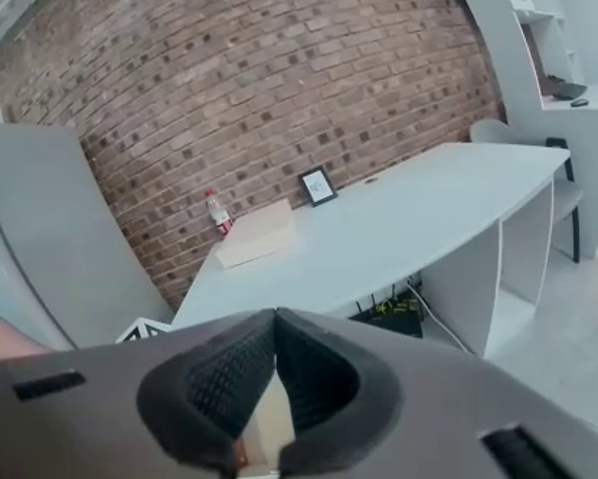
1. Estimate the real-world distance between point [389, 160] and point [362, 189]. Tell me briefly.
Point [389, 160] and point [362, 189] sit about 26.4 centimeters from each other.
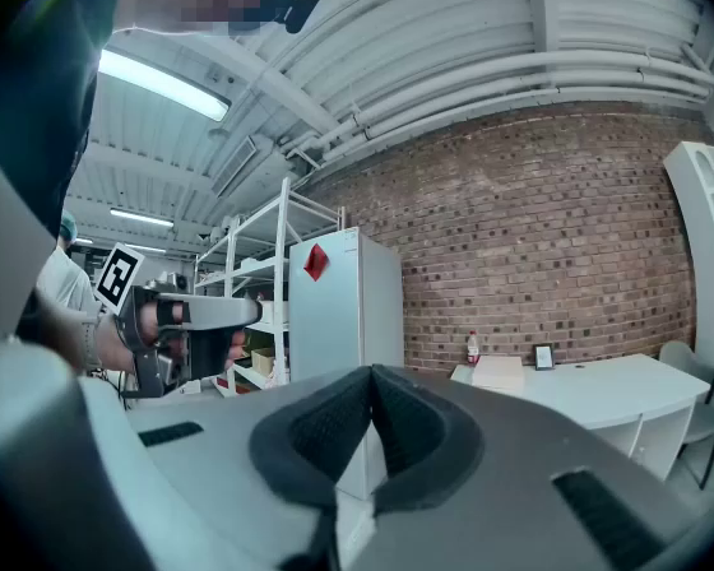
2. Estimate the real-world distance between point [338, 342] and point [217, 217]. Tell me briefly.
Point [338, 342] and point [217, 217] sit about 404.8 centimeters from each other.
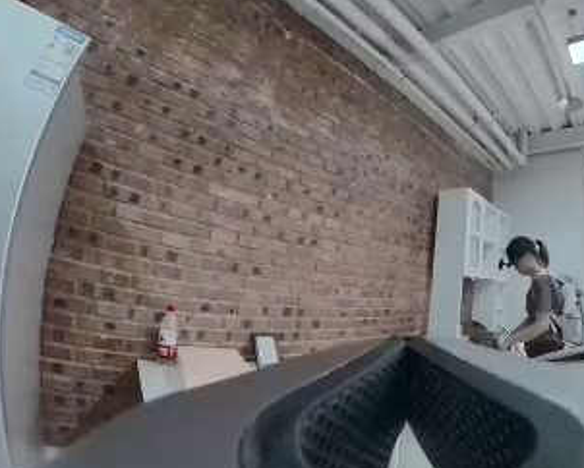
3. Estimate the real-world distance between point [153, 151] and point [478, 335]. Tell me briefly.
Point [153, 151] and point [478, 335] sit about 240.3 centimeters from each other.
